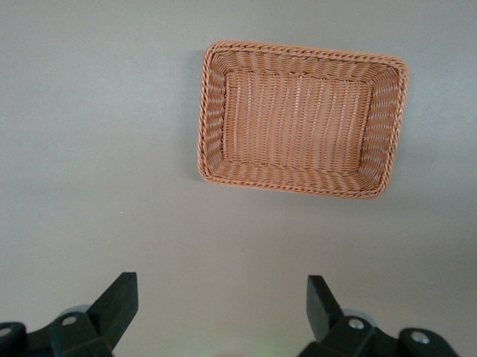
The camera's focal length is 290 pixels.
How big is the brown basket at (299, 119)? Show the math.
True span ≈ 34.3 cm
Edges: (200, 110), (399, 129)
Apparent span = √((399 − 200)² + (129 − 110)²) = 200 px
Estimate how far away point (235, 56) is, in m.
0.497
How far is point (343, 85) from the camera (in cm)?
53.7
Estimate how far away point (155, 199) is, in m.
0.602
